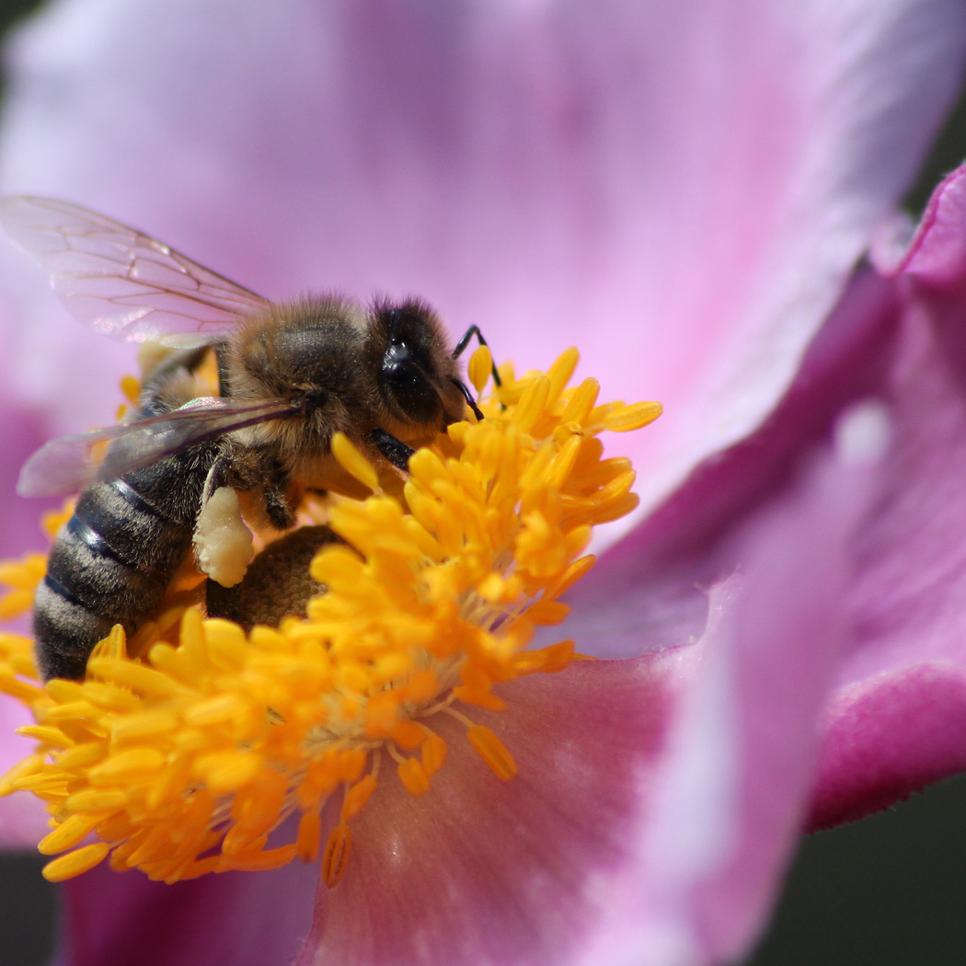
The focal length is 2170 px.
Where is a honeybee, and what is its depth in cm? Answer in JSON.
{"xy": [207, 434], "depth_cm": 5.0}
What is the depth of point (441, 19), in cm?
6.8
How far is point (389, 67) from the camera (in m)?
0.07
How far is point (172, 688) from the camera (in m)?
0.05
